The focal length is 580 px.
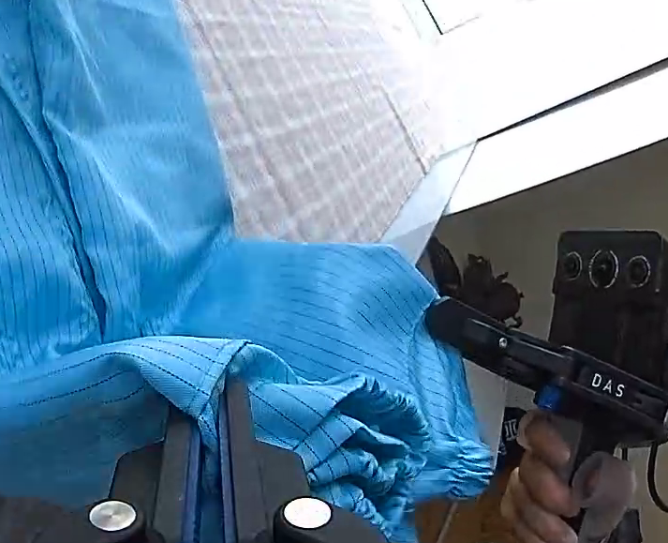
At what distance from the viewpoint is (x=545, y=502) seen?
0.890 ft

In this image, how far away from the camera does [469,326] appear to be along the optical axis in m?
0.253

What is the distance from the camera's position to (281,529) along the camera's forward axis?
74 mm

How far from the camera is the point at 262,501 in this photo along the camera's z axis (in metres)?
0.081

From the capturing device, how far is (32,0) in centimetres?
21.2

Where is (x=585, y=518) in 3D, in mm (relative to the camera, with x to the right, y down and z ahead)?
(140, 129, 269)

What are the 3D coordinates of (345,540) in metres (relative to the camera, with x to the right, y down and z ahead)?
(0.003, 0.036, 0.073)

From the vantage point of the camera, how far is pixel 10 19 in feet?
0.677

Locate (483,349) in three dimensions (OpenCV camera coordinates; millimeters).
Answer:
(68, 34, 252)

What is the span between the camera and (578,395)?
9.76 inches

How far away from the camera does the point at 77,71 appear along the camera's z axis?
22.7 cm

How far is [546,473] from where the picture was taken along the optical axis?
27.5 cm
